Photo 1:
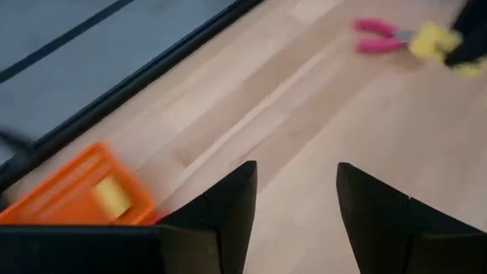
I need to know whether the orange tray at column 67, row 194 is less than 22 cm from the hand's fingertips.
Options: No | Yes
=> No
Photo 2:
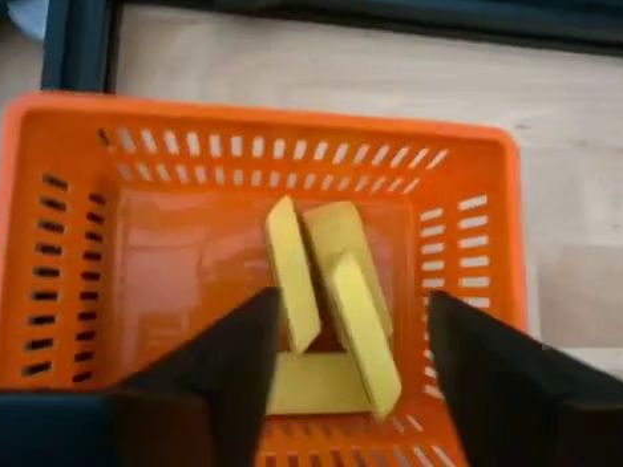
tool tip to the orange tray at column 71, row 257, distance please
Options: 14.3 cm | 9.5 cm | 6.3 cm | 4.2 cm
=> 9.5 cm
